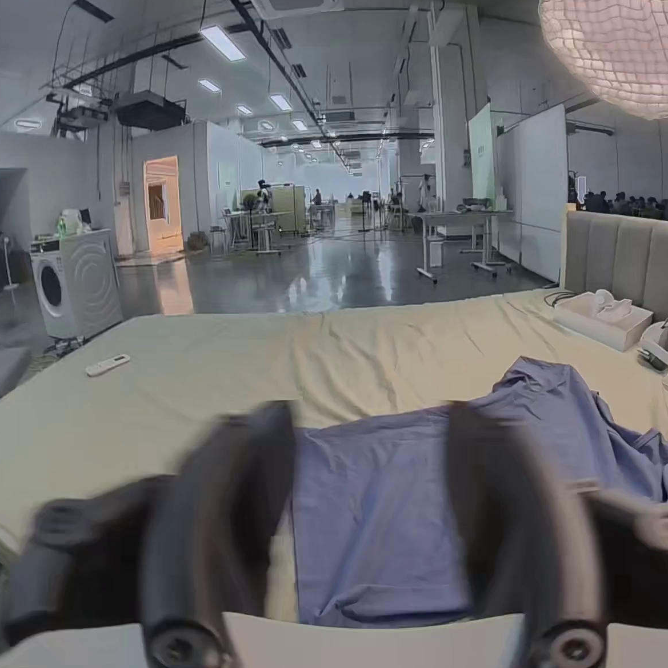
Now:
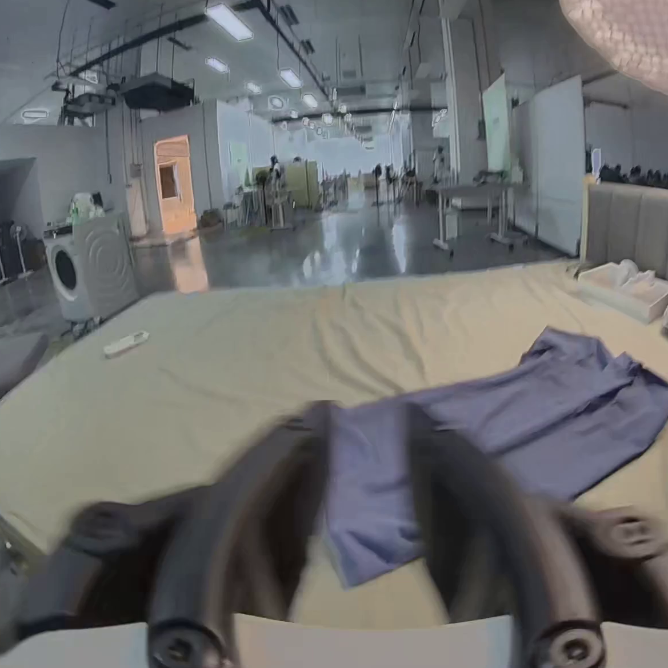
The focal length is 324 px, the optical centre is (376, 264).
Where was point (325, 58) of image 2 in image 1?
[315, 83]
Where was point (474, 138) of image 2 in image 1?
[460, 166]
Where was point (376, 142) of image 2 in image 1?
[364, 169]
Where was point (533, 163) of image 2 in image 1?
[517, 191]
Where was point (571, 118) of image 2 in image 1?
[554, 146]
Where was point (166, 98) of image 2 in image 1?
[157, 116]
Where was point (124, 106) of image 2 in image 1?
[116, 122]
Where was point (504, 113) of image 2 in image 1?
[489, 141]
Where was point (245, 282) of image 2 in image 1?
[230, 307]
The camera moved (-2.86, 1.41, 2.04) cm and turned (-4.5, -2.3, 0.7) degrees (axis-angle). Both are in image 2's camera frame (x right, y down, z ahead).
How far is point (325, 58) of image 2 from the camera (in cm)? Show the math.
Match in image 1: (315, 83)
Lens distortion: too large to triangulate
Depth by eye: about 641.1 cm
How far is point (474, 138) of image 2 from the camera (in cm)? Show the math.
Match in image 1: (460, 166)
Lens distortion: too large to triangulate
Depth by eye: about 554.6 cm
